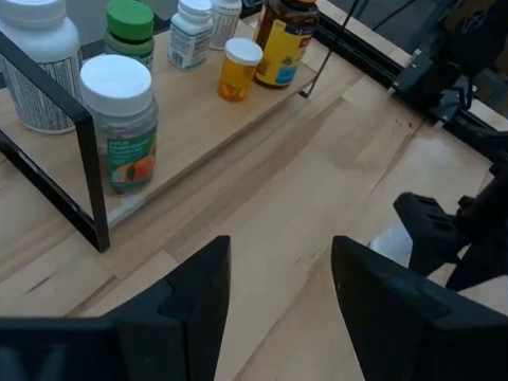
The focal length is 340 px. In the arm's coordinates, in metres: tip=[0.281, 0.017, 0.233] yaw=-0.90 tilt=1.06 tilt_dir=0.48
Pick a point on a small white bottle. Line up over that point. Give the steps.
Small white bottle: pixel (192, 25)
Where the gripper would land: below the image
Offset right in the image: about -0.051 m
Offset up in the image: about 0.360 m
Image right, in the arm's axes = (cos(yaw), sin(yaw)) = (cos(-0.90), sin(-0.90)) = (0.622, -0.783)
Image up, in the arm's axes = (-sin(yaw), cos(yaw)) = (0.783, 0.622)
Move = offset right * image right + offset up * image up = -0.051 * (0.622, -0.783) + 0.360 * (0.783, 0.622) = (0.250, 0.264) m
Goal = tip + move = (0.281, 0.017) + (0.250, 0.264) = (0.531, 0.281) m
Length of the move = sqrt(0.250^2 + 0.264^2) = 0.364 m
Lined up already (within 0.02 m)? 0.364 >= 0.02, so no
